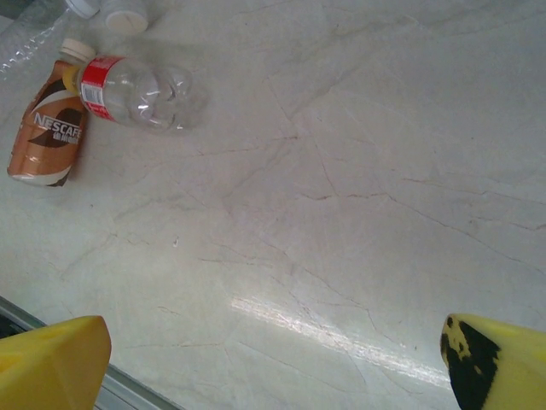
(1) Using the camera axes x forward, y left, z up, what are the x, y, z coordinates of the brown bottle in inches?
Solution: (13.8, 9.0, 3.1)
